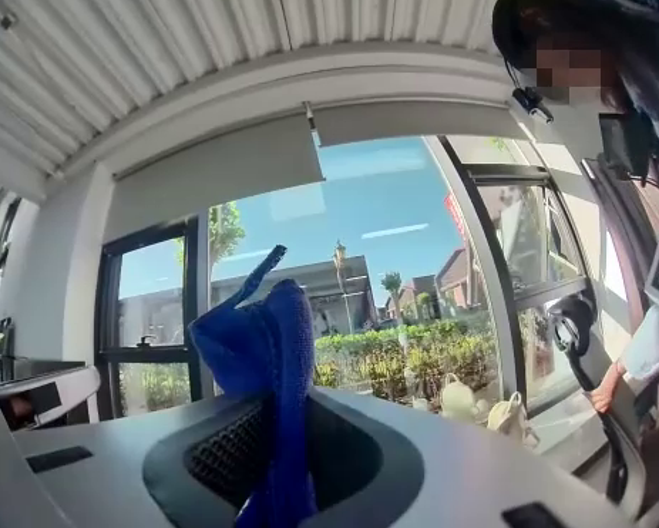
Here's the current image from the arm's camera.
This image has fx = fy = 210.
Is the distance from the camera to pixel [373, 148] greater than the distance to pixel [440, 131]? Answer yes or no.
Yes
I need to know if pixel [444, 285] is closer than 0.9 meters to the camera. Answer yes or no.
No
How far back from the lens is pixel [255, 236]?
1.40 meters
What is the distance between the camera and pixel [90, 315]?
0.95 meters
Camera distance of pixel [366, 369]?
1.14 meters
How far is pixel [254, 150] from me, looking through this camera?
1.28 meters
